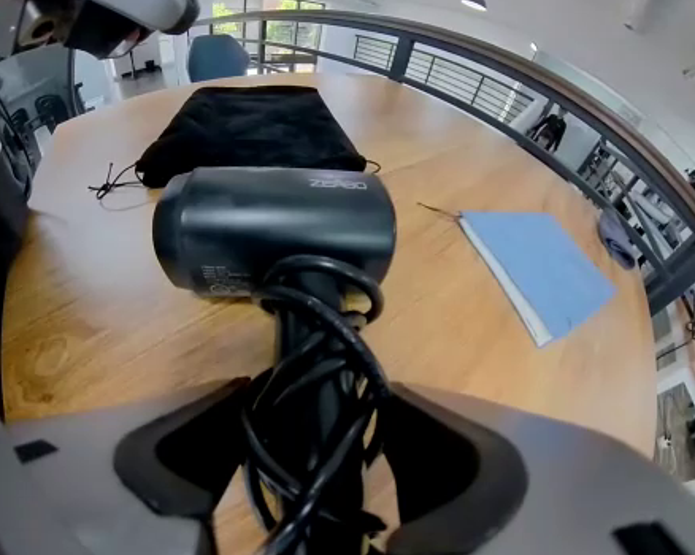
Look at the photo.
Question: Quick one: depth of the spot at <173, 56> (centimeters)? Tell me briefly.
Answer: The spot at <173, 56> has a depth from the camera of 192.7 cm.

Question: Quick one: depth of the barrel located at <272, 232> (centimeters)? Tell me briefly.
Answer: The barrel located at <272, 232> has a depth from the camera of 10.9 cm.

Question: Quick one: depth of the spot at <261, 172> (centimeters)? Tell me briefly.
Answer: The spot at <261, 172> has a depth from the camera of 11.3 cm.

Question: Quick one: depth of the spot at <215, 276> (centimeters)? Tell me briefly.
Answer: The spot at <215, 276> has a depth from the camera of 11.3 cm.

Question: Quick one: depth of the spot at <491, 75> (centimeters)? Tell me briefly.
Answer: The spot at <491, 75> has a depth from the camera of 368.6 cm.

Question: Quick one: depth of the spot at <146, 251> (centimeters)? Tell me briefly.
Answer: The spot at <146, 251> has a depth from the camera of 14.2 cm.

